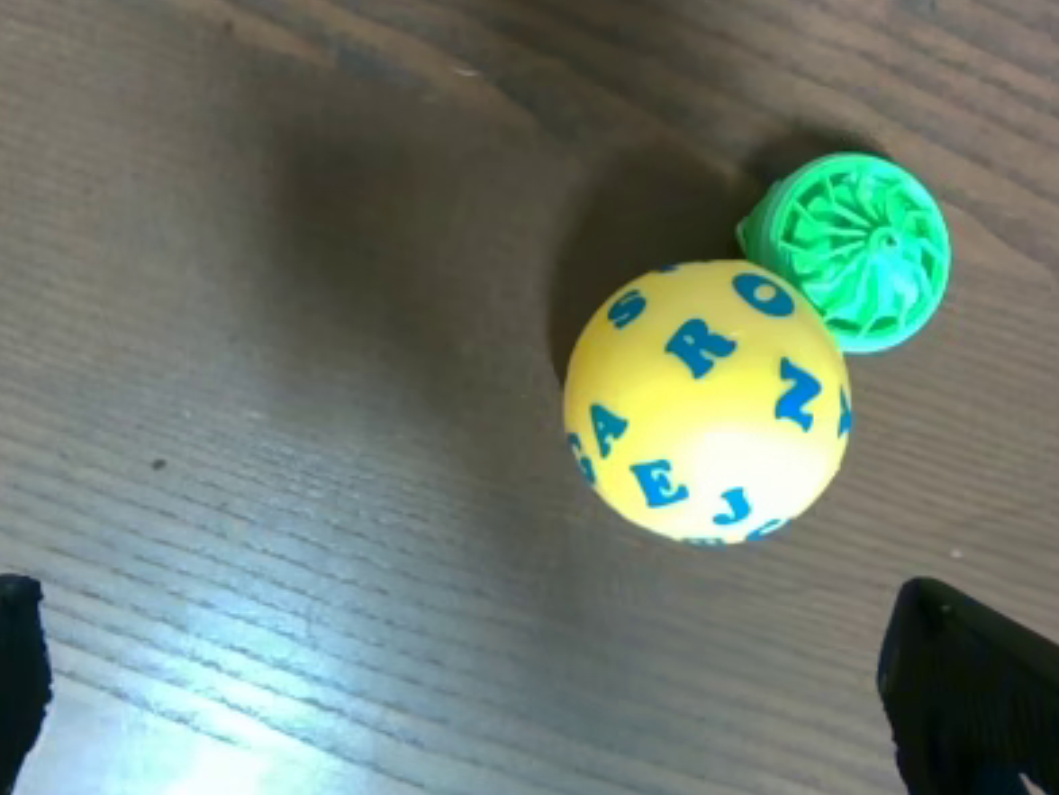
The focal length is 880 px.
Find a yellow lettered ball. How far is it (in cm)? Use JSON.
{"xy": [706, 371], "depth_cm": 18.1}
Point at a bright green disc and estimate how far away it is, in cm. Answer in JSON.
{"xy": [844, 231], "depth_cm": 22.0}
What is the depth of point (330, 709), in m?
0.230
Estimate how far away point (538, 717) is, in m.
0.234
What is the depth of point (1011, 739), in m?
0.074
